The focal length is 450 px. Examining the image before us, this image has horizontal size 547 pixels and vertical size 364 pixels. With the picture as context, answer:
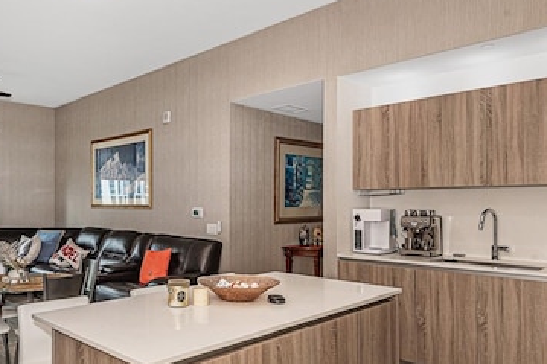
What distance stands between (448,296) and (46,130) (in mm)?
6840

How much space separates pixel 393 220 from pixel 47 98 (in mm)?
5667

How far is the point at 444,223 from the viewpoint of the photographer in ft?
13.2

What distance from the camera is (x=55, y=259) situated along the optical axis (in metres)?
5.47

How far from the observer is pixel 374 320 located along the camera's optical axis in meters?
2.31

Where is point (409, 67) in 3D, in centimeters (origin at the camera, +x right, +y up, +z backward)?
(102, 88, -382)

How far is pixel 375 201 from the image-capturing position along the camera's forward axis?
430 centimetres

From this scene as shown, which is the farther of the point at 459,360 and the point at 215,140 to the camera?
the point at 215,140

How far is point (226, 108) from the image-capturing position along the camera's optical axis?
4853mm

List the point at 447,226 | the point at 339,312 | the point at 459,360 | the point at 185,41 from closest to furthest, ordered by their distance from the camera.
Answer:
the point at 339,312 → the point at 459,360 → the point at 447,226 → the point at 185,41

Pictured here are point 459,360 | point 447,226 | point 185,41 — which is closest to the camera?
point 459,360

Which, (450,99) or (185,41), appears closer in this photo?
(450,99)

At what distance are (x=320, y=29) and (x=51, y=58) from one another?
3106 millimetres

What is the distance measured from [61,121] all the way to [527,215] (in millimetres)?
6822

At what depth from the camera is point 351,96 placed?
4114 millimetres

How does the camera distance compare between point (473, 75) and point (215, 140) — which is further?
point (215, 140)

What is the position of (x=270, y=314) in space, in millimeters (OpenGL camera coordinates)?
(-21, -544, -1856)

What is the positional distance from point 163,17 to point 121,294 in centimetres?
269

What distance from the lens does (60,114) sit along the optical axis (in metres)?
7.52

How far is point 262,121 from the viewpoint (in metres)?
5.29

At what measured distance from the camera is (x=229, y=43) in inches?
191

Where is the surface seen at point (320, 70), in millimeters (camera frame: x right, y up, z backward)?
(375, 954, -4089)

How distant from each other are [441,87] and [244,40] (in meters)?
1.91
